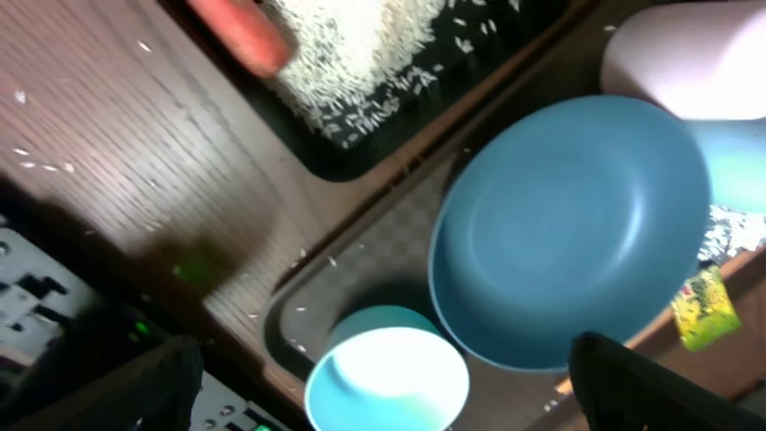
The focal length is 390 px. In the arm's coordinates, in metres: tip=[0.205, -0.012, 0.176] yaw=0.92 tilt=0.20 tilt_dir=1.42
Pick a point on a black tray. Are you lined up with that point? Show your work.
Black tray: at (358, 151)
Spot straight below the gripper: (339, 174)
Offset right in the picture ≈ 0.014 m
Offset up in the picture ≈ 0.013 m
Picture right, in the arm's axes = (cos(yaw), sin(yaw)) = (cos(0.92), sin(0.92)) = (0.606, 0.796)
Picture up, in the arm's axes = (-sin(yaw), cos(yaw)) = (-0.796, 0.606)
Move = offset right × picture right + offset up × picture up = 0.014 × (0.606, 0.796) + 0.013 × (-0.796, 0.606) = (-0.002, 0.019) m
Goal = tip + move = (0.205, -0.012) + (-0.002, 0.019) = (0.203, 0.007) m
Length of the move = √((-0.002)² + 0.019²) = 0.019 m
Lined up (within 0.02 m)? 0.019 < 0.02, so yes
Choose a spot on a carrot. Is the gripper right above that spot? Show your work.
Carrot: at (239, 29)
Spot straight below the gripper: (339, 174)
Offset right in the picture ≈ -0.051 m
Offset up in the picture ≈ 0.085 m
Picture right, in the arm's axes = (cos(yaw), sin(yaw)) = (cos(0.92), sin(0.92)) = (0.606, 0.796)
Picture up, in the arm's axes = (-sin(yaw), cos(yaw)) = (-0.796, 0.606)
Move = offset right × picture right + offset up × picture up = -0.051 × (0.606, 0.796) + 0.085 × (-0.796, 0.606) = (-0.099, 0.011) m
Goal = tip + move = (0.205, -0.012) + (-0.099, 0.011) = (0.106, -0.001) m
Length of the move = √((-0.099)² + 0.011²) = 0.100 m
Lined up (within 0.02 m)? 0.100 ≥ 0.02, so no
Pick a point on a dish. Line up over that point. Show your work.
Dish: at (575, 228)
Spot straight below the gripper: (339, 174)
Offset right in the picture ≈ 0.185 m
Offset up in the picture ≈ -0.050 m
Picture right, in the arm's axes = (cos(yaw), sin(yaw)) = (cos(0.92), sin(0.92)) = (0.606, 0.796)
Picture up, in the arm's axes = (-sin(yaw), cos(yaw)) = (-0.796, 0.606)
Move = offset right × picture right + offset up × picture up = 0.185 × (0.606, 0.796) + (-0.050) × (-0.796, 0.606) = (0.152, 0.117) m
Goal = tip + move = (0.205, -0.012) + (0.152, 0.117) = (0.357, 0.105) m
Length of the move = √(0.152² + 0.117²) = 0.192 m
Already lined up (within 0.02 m)? 0.192 ≥ 0.02, so no
